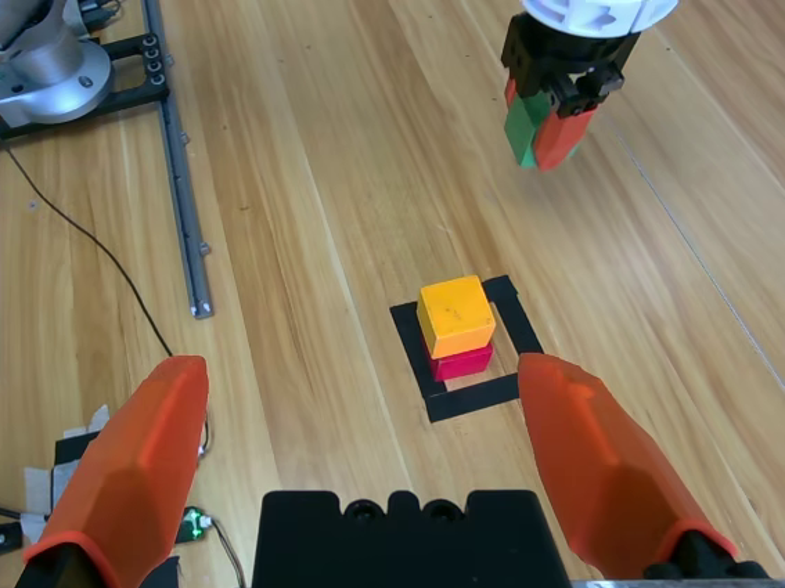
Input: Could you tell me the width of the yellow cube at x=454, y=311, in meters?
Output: about 0.046 m
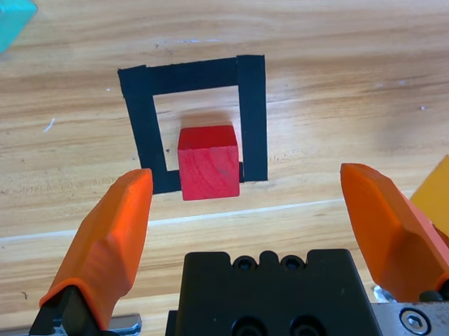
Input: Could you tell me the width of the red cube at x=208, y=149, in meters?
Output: about 0.038 m
